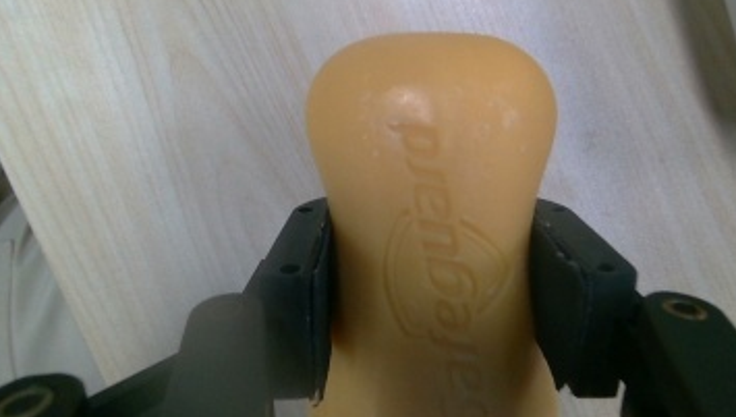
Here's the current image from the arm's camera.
Is it the case that the surface at (585, 104) is closer to the camera than the surface at (554, 115)?
Answer: No
Is it the case that the surface at (316, 225) is closer to the camera than the surface at (54, 173)?
Answer: Yes
Is it the case that the surface at (639, 330) is closer to the camera than the surface at (220, 177)?
Answer: Yes
Checking: how far is the surface at (554, 115) from the surface at (639, 330)?
Answer: ~0.041 m
i need the depth for the surface at (233, 88)
Answer: ~0.142 m
